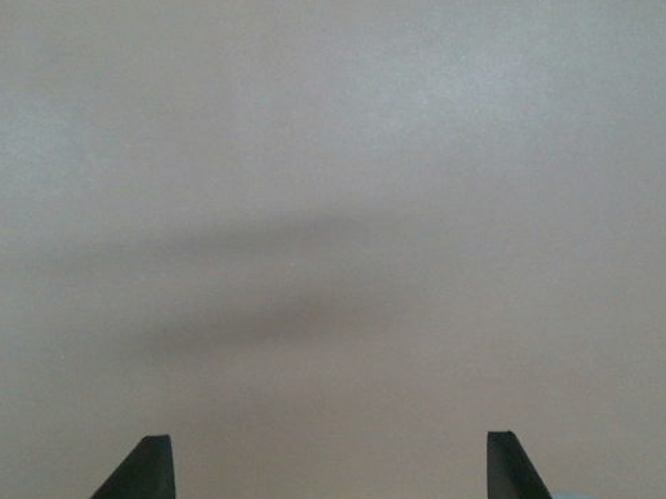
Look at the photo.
For the surface at x=396, y=462 and the surface at x=619, y=46, whose distance to the camera is larger? Use a full sentence. Measured from the camera, the farther of the surface at x=396, y=462 and the surface at x=619, y=46 is the surface at x=396, y=462.
Can you tell how far the surface at x=577, y=352 is from the camera? Use a full sentence. Relative to the camera, the surface at x=577, y=352 sits at a depth of 59.3 cm.
how far is the surface at x=577, y=352 from the surface at x=396, y=462 in real life
Use a full sentence. The Euclidean distance from the surface at x=396, y=462 to the surface at x=577, y=352 measures 24.7 cm.
Quick one: depth of the surface at x=324, y=295? Use a full sentence. The surface at x=324, y=295 sits 60.3 cm from the camera.
I need to know if the surface at x=662, y=388 is closer than 80 cm to the camera. yes
I want to know how far the surface at x=157, y=48 is from the camera. Use a full sentence. From the viewpoint of this photo, the surface at x=157, y=48 is 56.5 cm away.
What depth would a depth sensor at the camera report for the surface at x=447, y=134? Use a full sentence. The range from the camera to the surface at x=447, y=134 is 55.9 cm.
